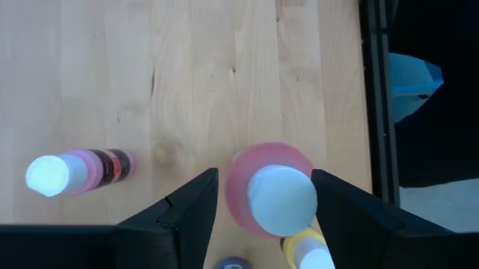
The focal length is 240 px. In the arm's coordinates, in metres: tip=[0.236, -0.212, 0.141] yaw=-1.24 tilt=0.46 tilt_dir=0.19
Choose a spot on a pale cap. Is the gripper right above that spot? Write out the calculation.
Pale cap: pixel (273, 190)
Spot straight below the gripper: (264, 179)
Error right in the picture ≈ 0.002 m
Error up in the picture ≈ -0.003 m
Picture right, in the arm's axes = (cos(yaw), sin(yaw)) = (cos(-1.24), sin(-1.24)) = (0.325, -0.946)
Picture up, in the arm's axes = (-sin(yaw), cos(yaw)) = (0.946, 0.325)
Move = error right × picture right + error up × picture up = 0.002 × (0.325, -0.946) + (-0.003) × (0.946, 0.325) = (-0.002, -0.003) m
Goal = tip + move = (0.236, -0.212) + (-0.002, -0.003) = (0.234, -0.215) m
Distance to move = √((-0.002)² + (-0.003)²) = 0.004 m
Lined up (within 0.02 m)? 0.004 < 0.02, so yes
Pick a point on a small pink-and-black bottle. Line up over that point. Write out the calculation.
Small pink-and-black bottle: pixel (78, 168)
Spot straight below the gripper: (264, 179)
Error right in the picture ≈ -0.119 m
Error up in the picture ≈ 0.004 m
Picture right, in the arm's axes = (cos(yaw), sin(yaw)) = (cos(-1.24), sin(-1.24)) = (0.325, -0.946)
Picture up, in the arm's axes = (-sin(yaw), cos(yaw)) = (0.946, 0.325)
Move = error right × picture right + error up × picture up = -0.119 × (0.325, -0.946) + 0.004 × (0.946, 0.325) = (-0.035, 0.114) m
Goal = tip + move = (0.236, -0.212) + (-0.035, 0.114) = (0.201, -0.098) m
Distance to move = √((-0.035)² + 0.114²) = 0.119 m
Lined up before the move (within 0.02 m)? 0.119 ≥ 0.02, so no
